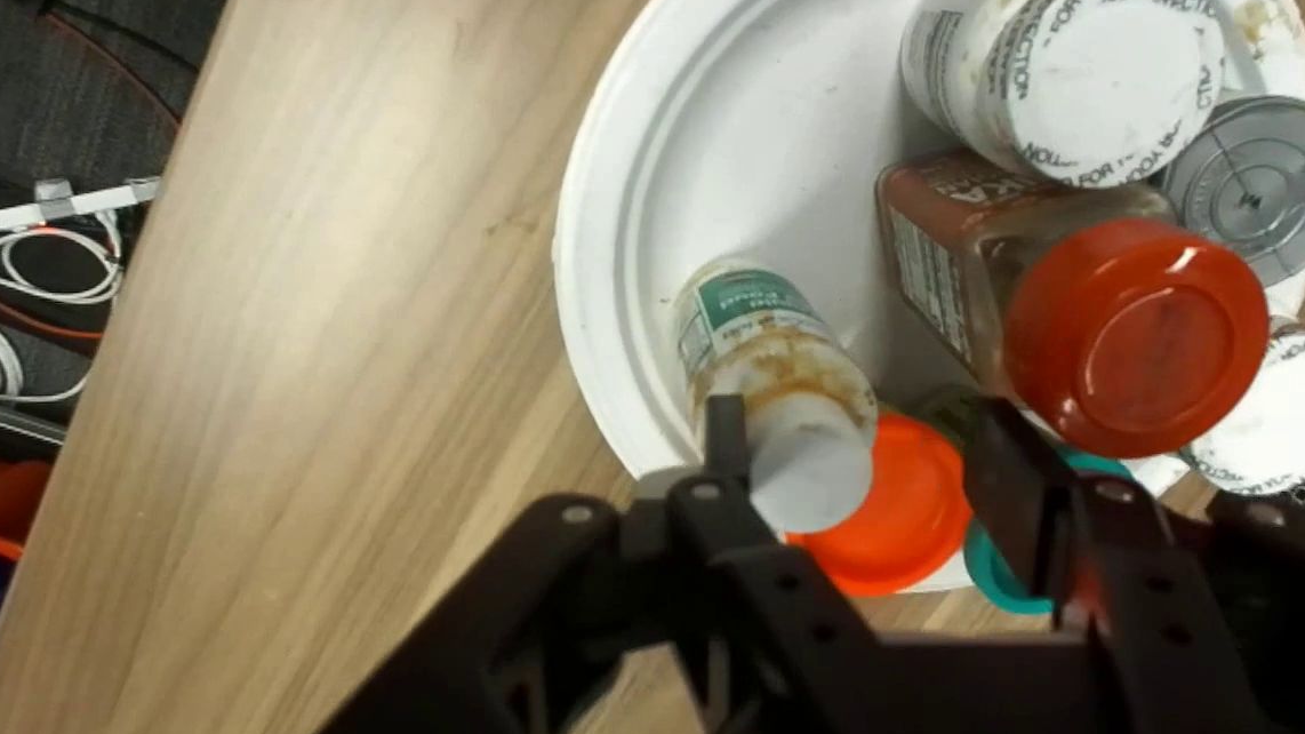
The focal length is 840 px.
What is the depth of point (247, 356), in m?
0.251
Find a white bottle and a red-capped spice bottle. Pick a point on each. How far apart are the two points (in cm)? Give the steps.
White bottle: at (757, 346), depth ≈ 18.4 cm
Red-capped spice bottle: at (1097, 312), depth ≈ 14.6 cm
Difference across the image ≈ 5.7 cm
Depth difference = 18.4 - 14.6 = 3.8 cm
Distance = √(difference across the image² + depth difference²) = √(5.7² + 3.8²) = 6.9 cm
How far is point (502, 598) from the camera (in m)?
0.099
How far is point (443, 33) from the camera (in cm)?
22.3
